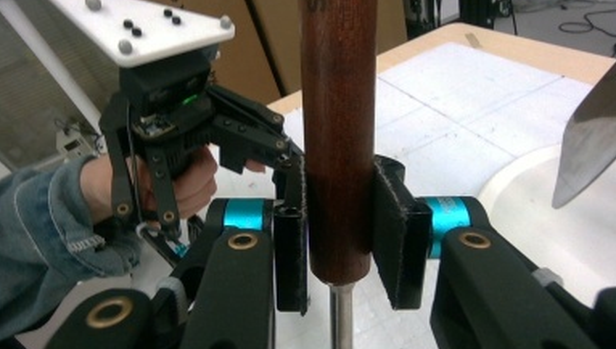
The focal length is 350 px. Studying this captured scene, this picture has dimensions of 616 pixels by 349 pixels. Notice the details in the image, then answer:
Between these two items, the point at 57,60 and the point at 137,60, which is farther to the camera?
the point at 57,60

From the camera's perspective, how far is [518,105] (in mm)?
370

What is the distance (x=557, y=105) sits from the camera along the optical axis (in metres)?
0.352

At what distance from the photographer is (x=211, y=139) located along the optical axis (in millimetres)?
225

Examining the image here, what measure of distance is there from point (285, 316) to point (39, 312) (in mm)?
237

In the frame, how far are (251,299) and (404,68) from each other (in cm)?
51.8

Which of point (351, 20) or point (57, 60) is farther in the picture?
point (57, 60)

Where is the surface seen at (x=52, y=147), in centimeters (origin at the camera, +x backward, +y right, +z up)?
(-249.3, -186.5, 19.9)

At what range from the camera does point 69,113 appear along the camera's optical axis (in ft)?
7.950

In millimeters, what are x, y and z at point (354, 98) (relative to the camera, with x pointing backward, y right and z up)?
(-82, 11, 18)

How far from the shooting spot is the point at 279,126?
0.226 meters

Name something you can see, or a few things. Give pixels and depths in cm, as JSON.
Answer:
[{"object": "dark reddish-brown wooden grip", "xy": [335, 124], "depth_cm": 8.3}]

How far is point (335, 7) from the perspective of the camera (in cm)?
7.4

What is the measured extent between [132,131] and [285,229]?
16.0 centimetres

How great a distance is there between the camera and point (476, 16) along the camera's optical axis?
4.216ft

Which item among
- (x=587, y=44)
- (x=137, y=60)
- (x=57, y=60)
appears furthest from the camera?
(x=57, y=60)

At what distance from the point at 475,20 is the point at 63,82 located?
82.23 inches

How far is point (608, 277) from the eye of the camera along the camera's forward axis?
0.206 meters
